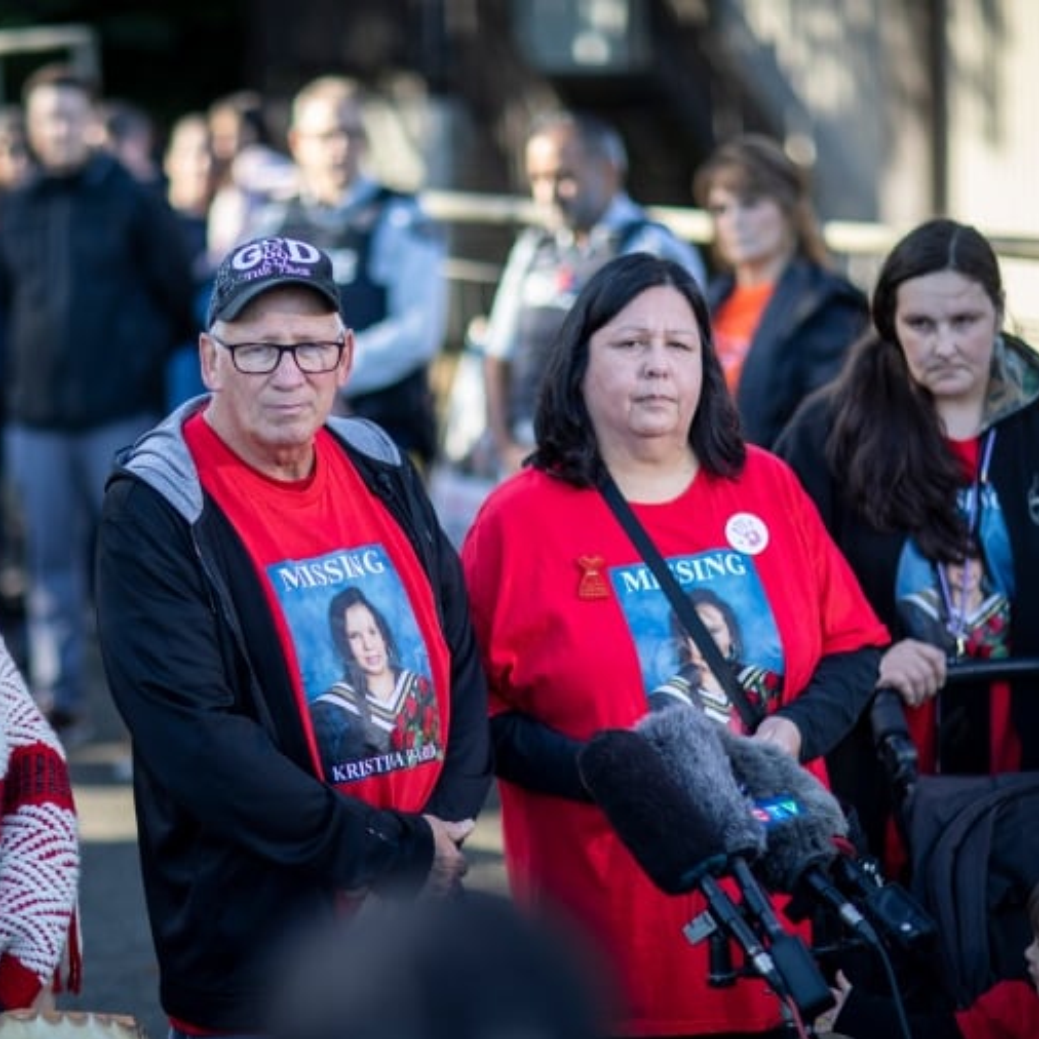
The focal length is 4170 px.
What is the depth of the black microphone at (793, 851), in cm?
637.6
